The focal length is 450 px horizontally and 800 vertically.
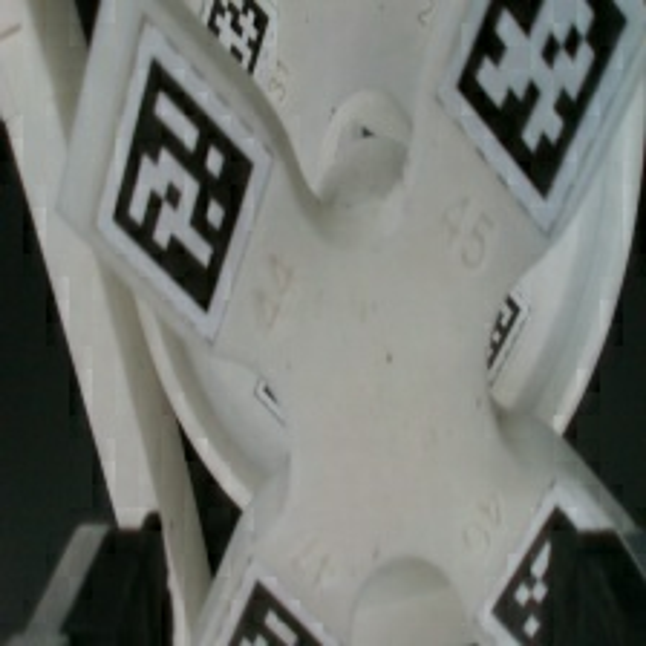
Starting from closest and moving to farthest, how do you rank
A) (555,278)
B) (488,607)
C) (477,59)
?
(477,59)
(488,607)
(555,278)

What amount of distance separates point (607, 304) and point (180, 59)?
17.1cm

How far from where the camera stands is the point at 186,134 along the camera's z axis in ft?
0.27

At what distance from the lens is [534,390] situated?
0.20 metres

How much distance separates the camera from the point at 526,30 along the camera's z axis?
0.07m

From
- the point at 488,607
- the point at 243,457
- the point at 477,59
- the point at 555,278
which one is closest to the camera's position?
the point at 477,59

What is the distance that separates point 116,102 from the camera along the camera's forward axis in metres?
0.08

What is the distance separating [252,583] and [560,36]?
86 millimetres

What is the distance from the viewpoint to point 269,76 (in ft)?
0.60

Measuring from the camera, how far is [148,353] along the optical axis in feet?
0.67

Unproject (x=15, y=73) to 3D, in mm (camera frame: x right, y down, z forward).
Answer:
(-113, -50, 164)

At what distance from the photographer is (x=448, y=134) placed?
0.261 ft

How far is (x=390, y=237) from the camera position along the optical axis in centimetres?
8.4

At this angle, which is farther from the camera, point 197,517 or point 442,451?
point 197,517

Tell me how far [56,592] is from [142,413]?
136 mm

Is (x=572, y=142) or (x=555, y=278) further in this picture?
(x=555, y=278)

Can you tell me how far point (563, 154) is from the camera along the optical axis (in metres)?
0.08

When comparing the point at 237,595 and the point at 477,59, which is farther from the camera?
the point at 237,595

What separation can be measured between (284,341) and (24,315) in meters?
0.18

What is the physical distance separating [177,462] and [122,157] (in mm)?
153

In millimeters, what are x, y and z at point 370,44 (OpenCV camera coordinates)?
(17, -60, 177)

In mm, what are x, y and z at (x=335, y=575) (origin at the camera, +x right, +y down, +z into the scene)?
(2, 32, 101)

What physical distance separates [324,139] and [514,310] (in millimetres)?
91
